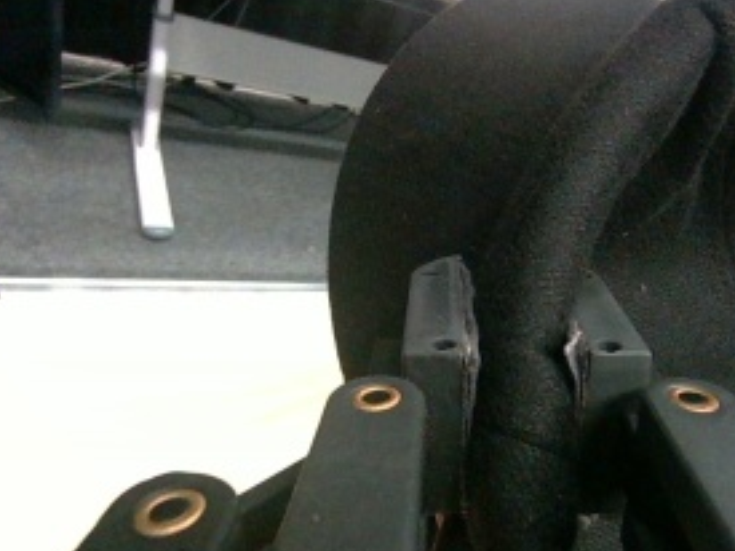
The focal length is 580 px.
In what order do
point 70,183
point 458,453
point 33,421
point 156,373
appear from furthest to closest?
1. point 70,183
2. point 156,373
3. point 33,421
4. point 458,453

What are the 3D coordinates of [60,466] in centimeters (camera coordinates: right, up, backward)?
(-17.6, -11.1, -35.8)

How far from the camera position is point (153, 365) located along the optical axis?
43.1 centimetres

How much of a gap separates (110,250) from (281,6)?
2.759 ft

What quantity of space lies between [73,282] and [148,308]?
35.91 inches

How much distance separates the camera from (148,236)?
1.452 m

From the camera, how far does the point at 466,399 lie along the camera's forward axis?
0.077 m

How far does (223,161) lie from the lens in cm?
180.7

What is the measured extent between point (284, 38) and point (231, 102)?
42.8 cm

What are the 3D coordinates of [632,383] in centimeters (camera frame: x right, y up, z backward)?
(3.5, -1.4, -7.3)

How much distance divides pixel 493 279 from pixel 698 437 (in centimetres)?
3.5

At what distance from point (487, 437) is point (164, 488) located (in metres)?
0.040

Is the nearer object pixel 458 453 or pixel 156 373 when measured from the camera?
pixel 458 453

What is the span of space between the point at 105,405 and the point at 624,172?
387mm

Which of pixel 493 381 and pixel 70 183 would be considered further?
pixel 70 183

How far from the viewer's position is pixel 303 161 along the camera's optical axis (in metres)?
1.968

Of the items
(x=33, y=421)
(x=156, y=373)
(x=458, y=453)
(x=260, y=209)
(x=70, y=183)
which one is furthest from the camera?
(x=260, y=209)

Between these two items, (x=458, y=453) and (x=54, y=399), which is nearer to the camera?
(x=458, y=453)

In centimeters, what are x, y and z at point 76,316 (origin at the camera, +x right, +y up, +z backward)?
(-20.5, -3.0, -44.3)

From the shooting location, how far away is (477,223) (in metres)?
0.124

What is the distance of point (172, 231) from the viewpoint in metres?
1.471

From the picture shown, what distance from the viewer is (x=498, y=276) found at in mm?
84

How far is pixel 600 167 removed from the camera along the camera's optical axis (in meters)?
0.082
